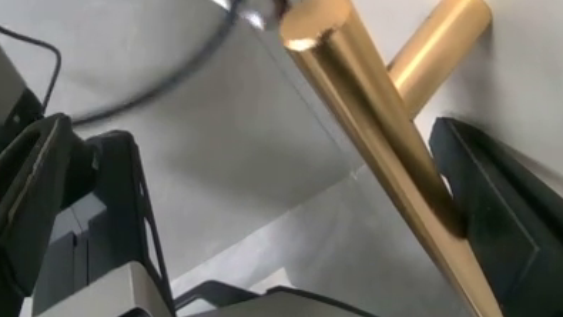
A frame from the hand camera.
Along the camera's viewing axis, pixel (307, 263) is 0.909 m out.
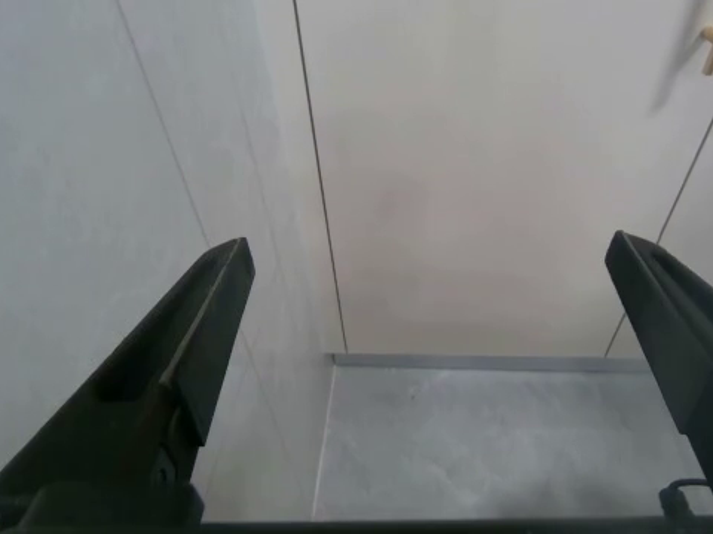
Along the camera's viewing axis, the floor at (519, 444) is 0.732 m out.
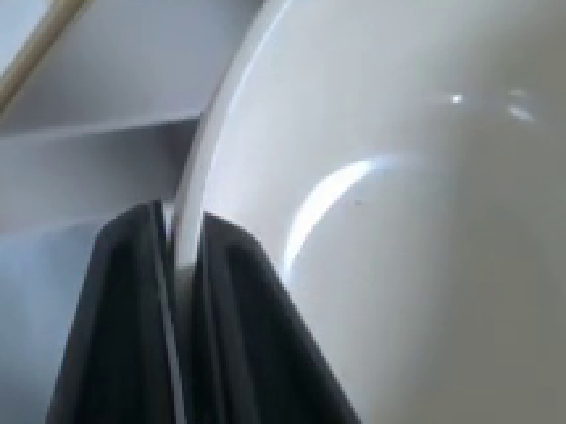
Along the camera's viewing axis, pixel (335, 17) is 0.144 m out.
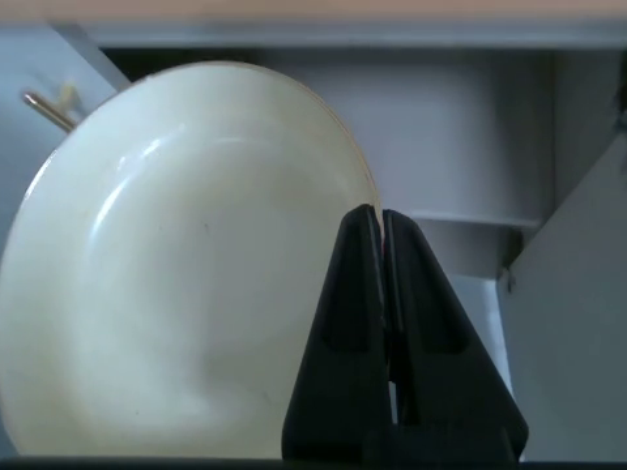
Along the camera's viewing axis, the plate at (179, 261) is 0.170 m out.
